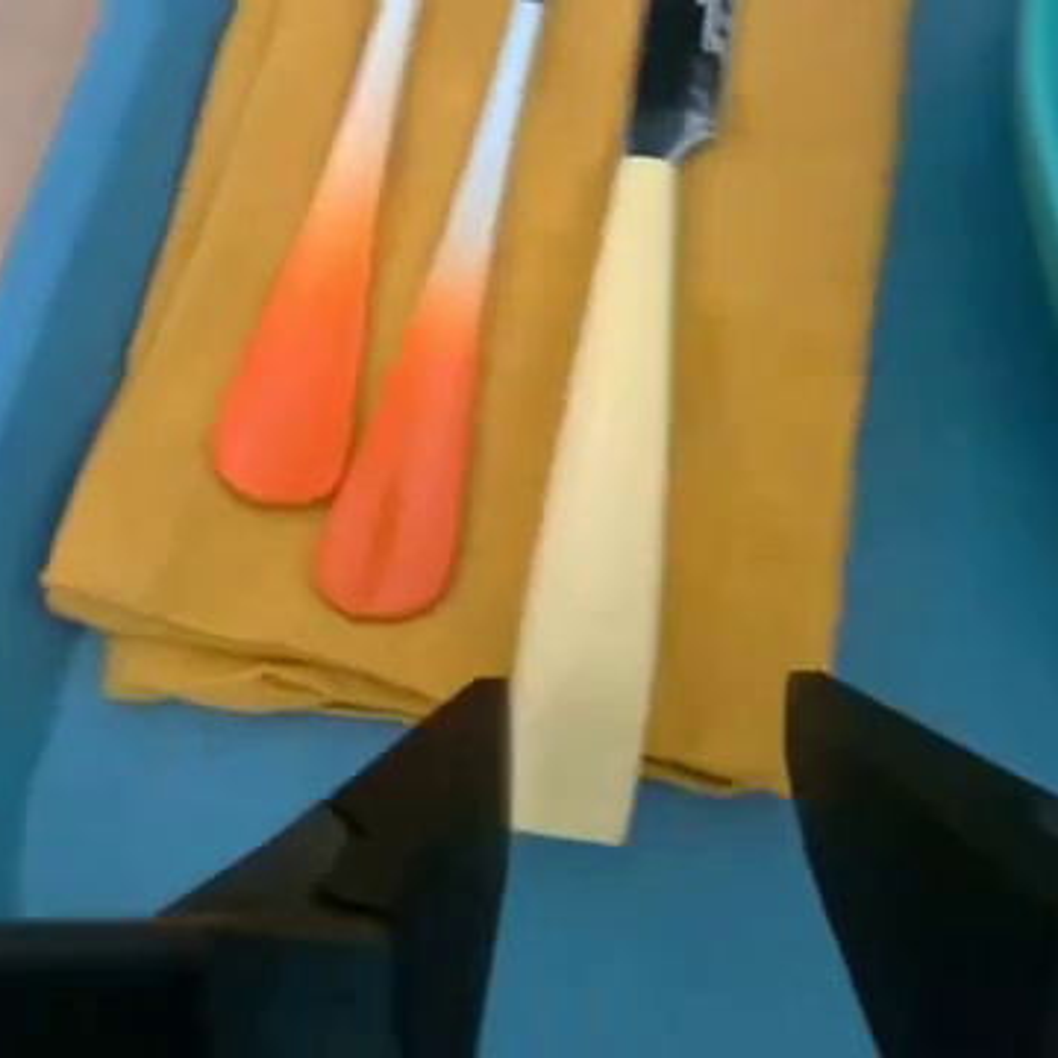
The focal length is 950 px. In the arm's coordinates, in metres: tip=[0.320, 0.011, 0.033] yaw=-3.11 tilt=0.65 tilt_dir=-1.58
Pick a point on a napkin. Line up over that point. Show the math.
Napkin: pixel (809, 442)
Spot straight below the gripper: (619, 726)
Offset right in the image ≈ 0.030 m
Offset up in the image ≈ 0.044 m
Image right, in the arm's axes = (cos(yaw), sin(yaw)) = (cos(-3.11), sin(-3.11)) = (-1.000, -0.032)
Image up, in the arm's axes = (-sin(yaw), cos(yaw)) = (0.032, -1.000)
Move = offset right · image right + offset up · image up = 0.030 · (-1.000, -0.032) + 0.044 · (0.032, -1.000) = (-0.029, -0.045) m
Target = tip + move = (0.320, 0.011) + (-0.029, -0.045) = (0.291, -0.034) m
Distance to move = √((-0.029)² + (-0.045)²) = 0.054 m
Lined up to begin with (within 0.02 m)? 0.054 ≥ 0.02, so no
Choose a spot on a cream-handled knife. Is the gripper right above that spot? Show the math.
Cream-handled knife: pixel (598, 559)
Spot straight below the gripper: (619, 726)
Offset right in the image ≈ -0.003 m
Offset up in the image ≈ 0.024 m
Image right, in the arm's axes = (cos(yaw), sin(yaw)) = (cos(-3.11), sin(-3.11)) = (-1.000, -0.032)
Image up, in the arm's axes = (-sin(yaw), cos(yaw)) = (0.032, -1.000)
Move = offset right · image right + offset up · image up = -0.003 · (-1.000, -0.032) + 0.024 · (0.032, -1.000) = (0.004, -0.024) m
Target = tip + move = (0.320, 0.011) + (0.004, -0.024) = (0.324, -0.013) m
Distance to move = √(0.004² + (-0.024)²) = 0.024 m
Lined up (within 0.02 m)? 0.024 ≥ 0.02, so no
